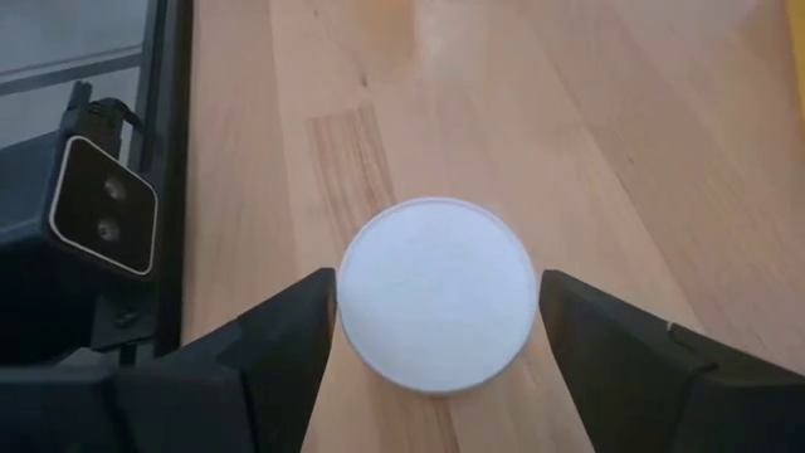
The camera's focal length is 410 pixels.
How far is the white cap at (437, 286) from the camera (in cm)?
10.6
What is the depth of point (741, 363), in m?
0.060
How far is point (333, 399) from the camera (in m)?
0.156
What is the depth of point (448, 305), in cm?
10.3
